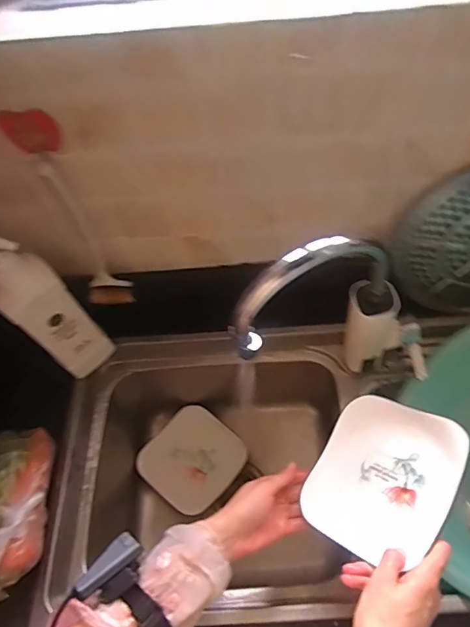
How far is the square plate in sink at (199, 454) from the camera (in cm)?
90.1
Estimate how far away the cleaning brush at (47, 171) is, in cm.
62.5
